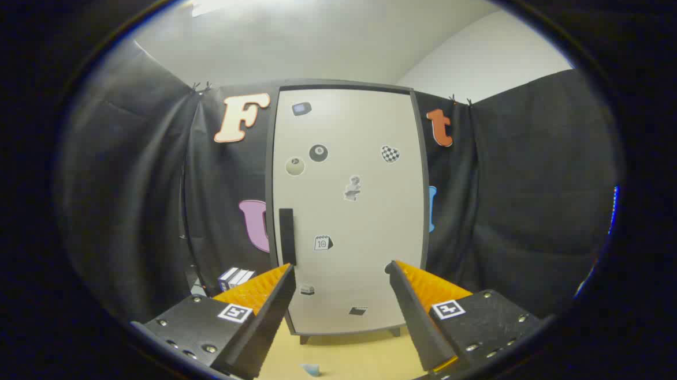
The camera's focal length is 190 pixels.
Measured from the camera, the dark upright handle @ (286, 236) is 38.3 centimeters away.
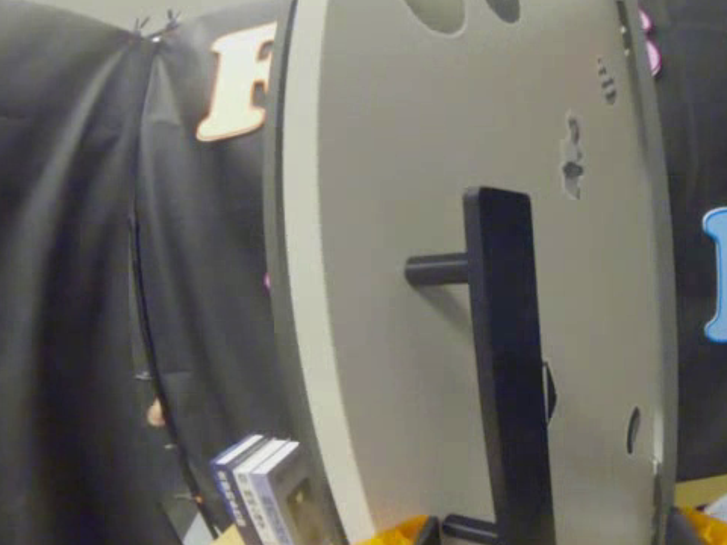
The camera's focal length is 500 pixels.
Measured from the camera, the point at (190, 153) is 109.8 centimeters away.
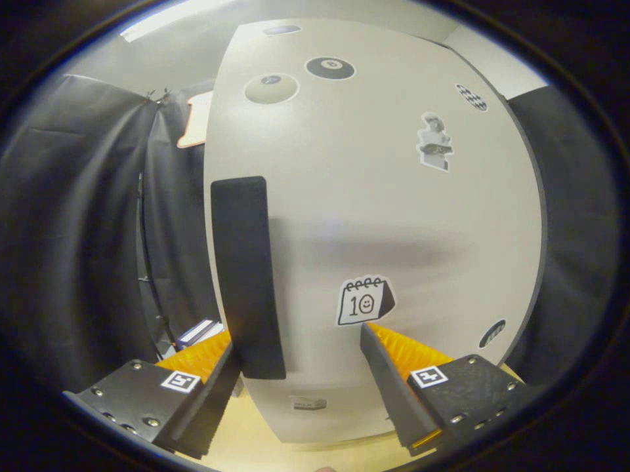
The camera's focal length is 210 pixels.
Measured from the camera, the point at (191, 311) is 71.1 centimeters away.
